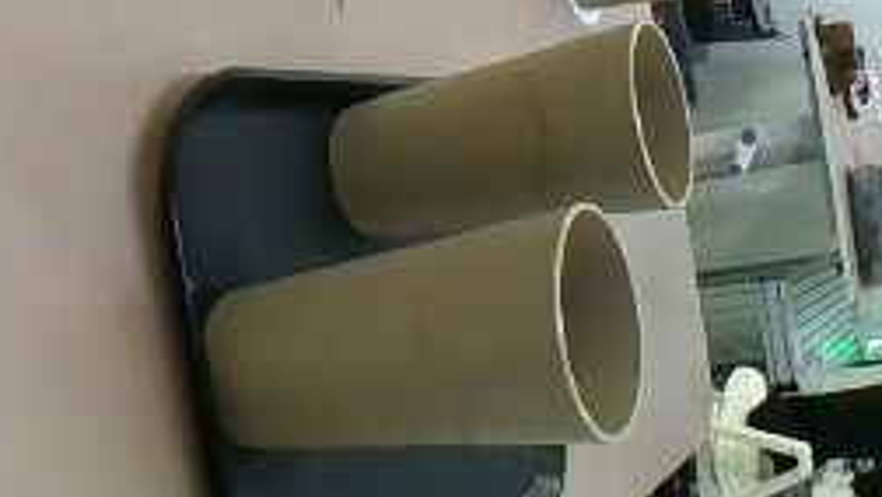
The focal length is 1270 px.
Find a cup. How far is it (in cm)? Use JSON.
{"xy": [586, 117], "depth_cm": 51.3}
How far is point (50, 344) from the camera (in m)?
0.398
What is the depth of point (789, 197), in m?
2.442
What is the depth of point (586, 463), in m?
0.864
